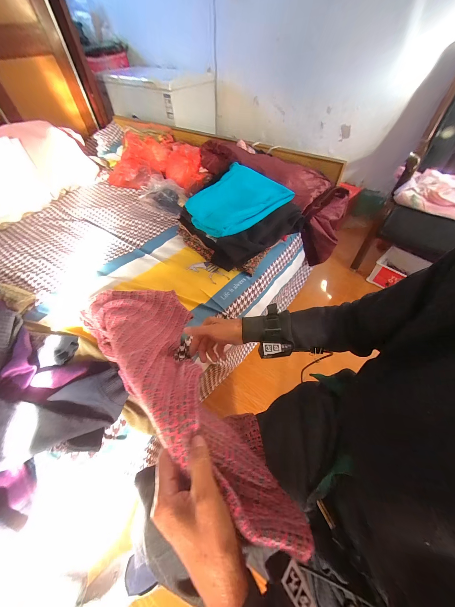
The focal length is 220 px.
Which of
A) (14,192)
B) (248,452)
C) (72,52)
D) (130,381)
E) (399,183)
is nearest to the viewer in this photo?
(248,452)

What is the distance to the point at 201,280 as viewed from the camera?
28.67 inches

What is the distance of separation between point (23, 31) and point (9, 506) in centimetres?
172.0

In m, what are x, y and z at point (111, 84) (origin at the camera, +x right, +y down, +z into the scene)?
(-0.786, -1.489, 1.490)

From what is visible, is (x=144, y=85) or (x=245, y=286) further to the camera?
(x=144, y=85)

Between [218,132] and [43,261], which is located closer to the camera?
[43,261]

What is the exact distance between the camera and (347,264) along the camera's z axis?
148.2cm

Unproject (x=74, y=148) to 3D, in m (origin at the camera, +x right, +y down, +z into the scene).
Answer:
(-0.745, -0.756, 1.070)

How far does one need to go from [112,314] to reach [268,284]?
1.726 ft

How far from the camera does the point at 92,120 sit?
151.1 centimetres

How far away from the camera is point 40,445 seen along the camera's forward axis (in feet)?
1.342

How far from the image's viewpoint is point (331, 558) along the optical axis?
0.311 meters

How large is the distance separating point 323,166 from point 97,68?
178.9 cm

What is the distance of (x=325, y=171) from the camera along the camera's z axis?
0.953 metres

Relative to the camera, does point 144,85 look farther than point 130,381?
Yes

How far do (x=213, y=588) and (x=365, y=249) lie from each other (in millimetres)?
1555

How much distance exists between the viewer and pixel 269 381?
3.335 ft

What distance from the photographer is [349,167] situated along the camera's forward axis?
1612 mm

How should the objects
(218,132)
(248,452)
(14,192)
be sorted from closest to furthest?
(248,452)
(14,192)
(218,132)

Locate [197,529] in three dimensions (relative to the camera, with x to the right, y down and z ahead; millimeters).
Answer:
(-28, 215, 209)

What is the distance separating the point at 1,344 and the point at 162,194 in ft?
2.568

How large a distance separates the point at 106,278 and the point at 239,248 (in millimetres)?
443

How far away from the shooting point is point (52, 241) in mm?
846
